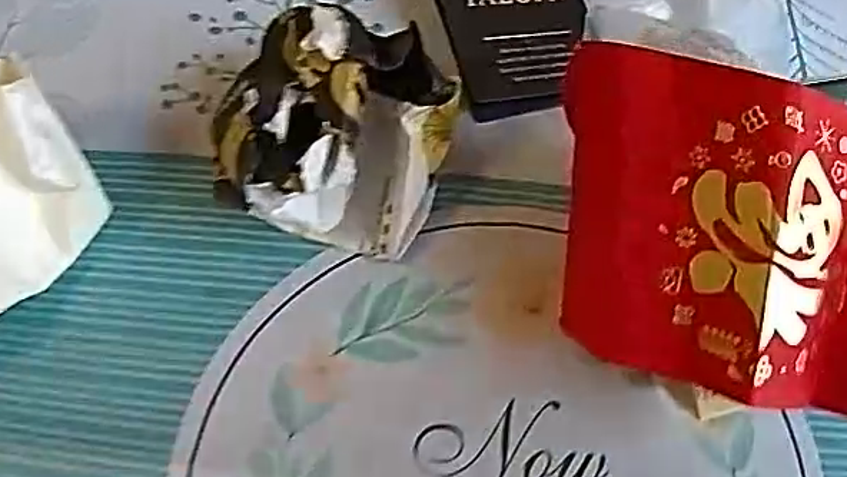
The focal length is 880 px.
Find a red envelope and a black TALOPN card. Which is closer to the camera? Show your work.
Red envelope: pixel (771, 249), depth ≈ 23.2 cm
Black TALOPN card: pixel (510, 5), depth ≈ 32.6 cm
Depths: 23.2 < 32.6
Closer: red envelope
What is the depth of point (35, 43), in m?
0.323
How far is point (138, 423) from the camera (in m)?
0.264
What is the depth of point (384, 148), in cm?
27.7
